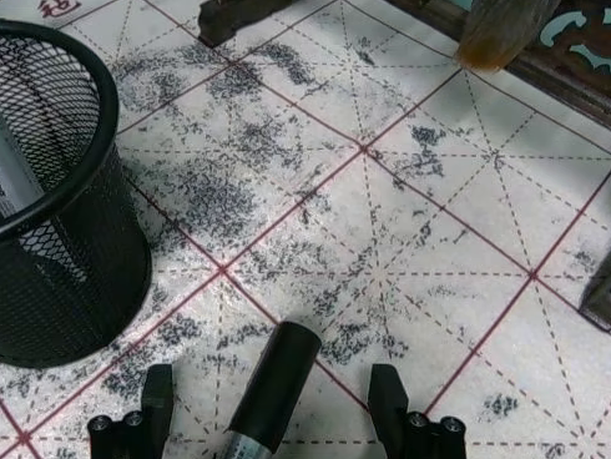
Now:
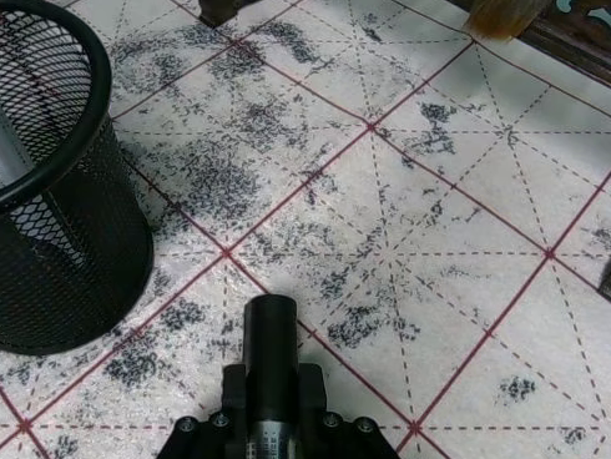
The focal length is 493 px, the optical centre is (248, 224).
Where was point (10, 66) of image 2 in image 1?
[18, 88]
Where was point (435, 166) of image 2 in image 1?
[425, 188]
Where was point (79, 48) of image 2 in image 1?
[87, 75]
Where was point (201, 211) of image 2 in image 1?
[198, 229]
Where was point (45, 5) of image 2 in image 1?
[54, 33]
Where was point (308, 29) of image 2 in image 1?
[304, 51]
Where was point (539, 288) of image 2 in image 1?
[522, 308]
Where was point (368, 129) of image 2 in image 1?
[361, 150]
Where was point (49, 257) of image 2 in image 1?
[54, 276]
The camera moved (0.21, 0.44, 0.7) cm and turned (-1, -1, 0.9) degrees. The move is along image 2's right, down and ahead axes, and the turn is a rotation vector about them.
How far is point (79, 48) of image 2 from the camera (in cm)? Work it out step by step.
Same point in image 1: (87, 75)
Lens distortion: small
Without the rotation = (87, 75) rotated by (1, 1, -0.9) degrees = (93, 69)
Shift in y = 69 - 48 = 21 px
Pixels from centre = 69 - 224 = -155 px
Depth = (focal length · move down - pixels from centre · move ahead) / shift = (493 · 0.44 - (-155) · 0.7) / 21 = (216.92 - (-108.5)) / 21 = 325.42 / 21 = 15.5 cm
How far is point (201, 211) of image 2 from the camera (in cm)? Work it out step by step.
Same point in image 1: (198, 229)
Lens distortion: small
Without the rotation = (198, 229) rotated by (1, 1, -0.9) degrees = (207, 221)
Shift in y = 221 - 211 = 10 px
Pixels from centre = 221 - 224 = -3 px
Depth = (focal length · move down - pixels from centre · move ahead) / shift = (493 · 0.44 - (-3) · 0.7) / 10 = (216.92 - (-2.1)) / 10 = 219.02 / 10 = 21.9 cm
